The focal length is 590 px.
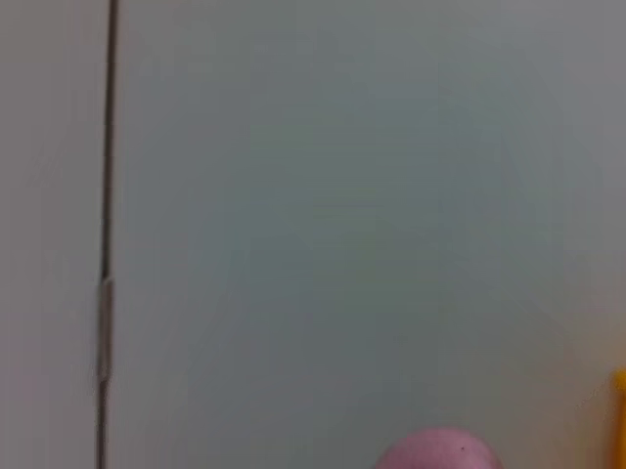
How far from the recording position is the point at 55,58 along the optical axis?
0.23 m

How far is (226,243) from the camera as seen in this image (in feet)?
0.89

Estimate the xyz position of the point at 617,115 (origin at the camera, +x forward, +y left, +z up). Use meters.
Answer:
(0.395, -0.204, 0.080)

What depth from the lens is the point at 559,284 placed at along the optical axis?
393mm

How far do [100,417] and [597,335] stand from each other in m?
0.33

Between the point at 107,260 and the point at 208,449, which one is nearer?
the point at 107,260

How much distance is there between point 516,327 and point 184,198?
0.763 ft

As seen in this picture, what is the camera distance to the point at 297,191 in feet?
0.94

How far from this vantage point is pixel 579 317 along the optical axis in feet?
1.34

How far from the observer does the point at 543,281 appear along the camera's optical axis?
383 mm

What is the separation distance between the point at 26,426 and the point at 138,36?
0.537ft

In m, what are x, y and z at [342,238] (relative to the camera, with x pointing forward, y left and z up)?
(0.302, -0.019, -0.001)

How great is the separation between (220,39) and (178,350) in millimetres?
137

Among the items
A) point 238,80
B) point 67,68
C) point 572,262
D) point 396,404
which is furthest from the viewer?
point 572,262

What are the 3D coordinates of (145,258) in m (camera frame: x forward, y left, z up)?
(0.254, 0.068, -0.009)

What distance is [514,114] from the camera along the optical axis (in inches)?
13.70

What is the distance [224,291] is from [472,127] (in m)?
0.17

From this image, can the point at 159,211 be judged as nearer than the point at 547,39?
Yes

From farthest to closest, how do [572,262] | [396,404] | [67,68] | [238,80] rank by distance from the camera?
[572,262]
[396,404]
[238,80]
[67,68]

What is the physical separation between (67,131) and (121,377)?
0.11 meters

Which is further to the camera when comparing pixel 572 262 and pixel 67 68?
pixel 572 262

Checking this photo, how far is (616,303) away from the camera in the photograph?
16.80 inches

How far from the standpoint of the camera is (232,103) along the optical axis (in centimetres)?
26.2
